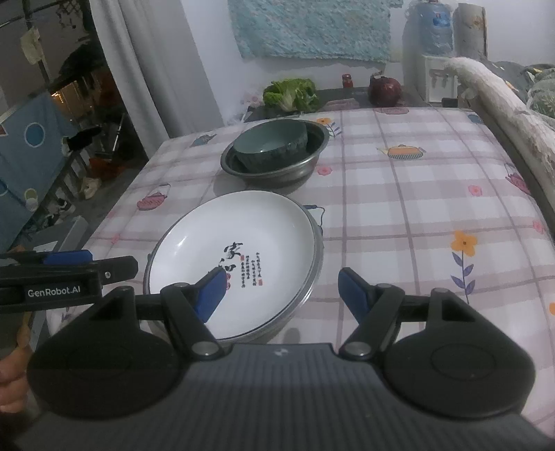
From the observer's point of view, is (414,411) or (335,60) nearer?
(414,411)

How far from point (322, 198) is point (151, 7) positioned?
6.016 ft

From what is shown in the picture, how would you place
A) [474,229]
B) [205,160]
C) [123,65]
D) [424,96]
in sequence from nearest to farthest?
[474,229], [205,160], [123,65], [424,96]

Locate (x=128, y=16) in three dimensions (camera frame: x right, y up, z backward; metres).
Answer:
(-0.955, 1.224, -1.065)

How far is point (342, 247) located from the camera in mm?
272

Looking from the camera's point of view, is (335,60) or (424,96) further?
(335,60)

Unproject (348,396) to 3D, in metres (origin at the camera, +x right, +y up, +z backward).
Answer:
(0.013, -0.036, -0.040)

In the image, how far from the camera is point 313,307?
0.751 ft

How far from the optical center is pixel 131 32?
1.15m

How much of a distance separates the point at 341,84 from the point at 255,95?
2.375 ft

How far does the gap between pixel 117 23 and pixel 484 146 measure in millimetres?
1834

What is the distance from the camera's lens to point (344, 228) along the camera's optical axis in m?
0.29

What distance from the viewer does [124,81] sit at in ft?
4.18

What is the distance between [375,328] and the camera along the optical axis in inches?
2.55

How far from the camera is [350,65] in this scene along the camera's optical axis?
1.80 meters

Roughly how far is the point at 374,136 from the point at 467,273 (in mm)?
299

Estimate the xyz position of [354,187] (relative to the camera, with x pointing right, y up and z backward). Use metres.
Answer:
(0.101, 0.032, -0.341)

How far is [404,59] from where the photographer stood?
5.329 ft

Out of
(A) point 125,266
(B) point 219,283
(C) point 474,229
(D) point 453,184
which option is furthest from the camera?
(D) point 453,184

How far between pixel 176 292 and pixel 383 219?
10.10 inches

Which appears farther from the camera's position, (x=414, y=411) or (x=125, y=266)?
(x=125, y=266)

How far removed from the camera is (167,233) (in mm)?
297

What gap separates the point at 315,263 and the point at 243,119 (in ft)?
6.10
